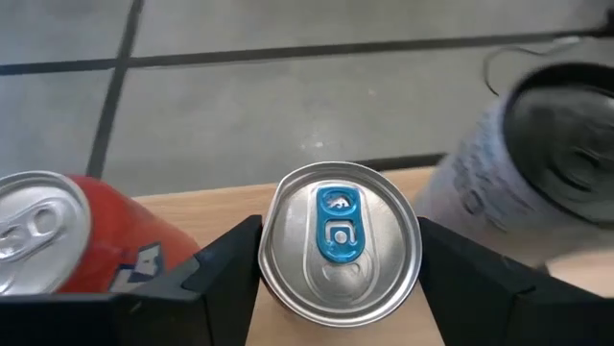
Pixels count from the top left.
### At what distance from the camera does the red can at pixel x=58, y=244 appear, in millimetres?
~111 mm

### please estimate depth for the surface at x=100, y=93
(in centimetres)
~154.1 cm

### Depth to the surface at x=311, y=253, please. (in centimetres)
~9.6 cm

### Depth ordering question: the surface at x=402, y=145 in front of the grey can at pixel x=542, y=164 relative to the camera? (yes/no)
no

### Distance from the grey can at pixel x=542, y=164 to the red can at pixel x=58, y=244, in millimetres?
~161 mm

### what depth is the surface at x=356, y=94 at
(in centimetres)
~152.7 cm

